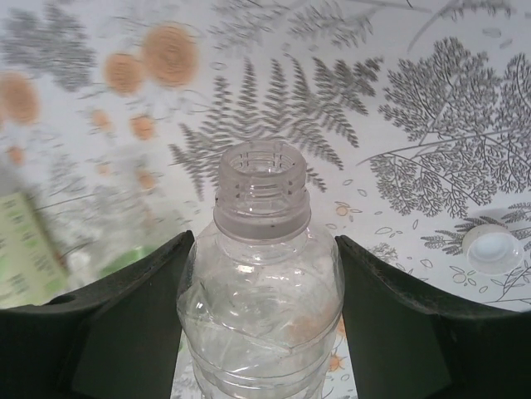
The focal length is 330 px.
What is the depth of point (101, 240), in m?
0.302
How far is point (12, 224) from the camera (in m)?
0.280
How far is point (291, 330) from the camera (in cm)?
12.5
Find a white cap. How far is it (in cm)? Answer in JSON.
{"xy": [493, 251], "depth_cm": 19.5}
